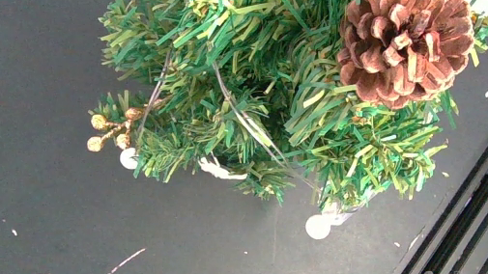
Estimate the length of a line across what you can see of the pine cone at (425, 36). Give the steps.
Physical size ≈ 4.2 cm
Opposite edges: (339, 54), (472, 27)
Size in pixels = √((472 − 339)² + (54 − 27)²) = 136 px
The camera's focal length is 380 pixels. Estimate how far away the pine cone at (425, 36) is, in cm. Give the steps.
Distance from the camera = focal length × physical size ÷ size in pixels = 380 × 4.2 ÷ 136 = 11.7 cm
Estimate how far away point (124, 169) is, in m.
0.369
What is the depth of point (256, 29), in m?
0.169
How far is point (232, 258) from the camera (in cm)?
37.5
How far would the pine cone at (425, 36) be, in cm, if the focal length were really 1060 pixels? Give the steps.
Distance from the camera = focal length × physical size ÷ size in pixels = 1060 × 4.2 ÷ 136 = 32.7 cm
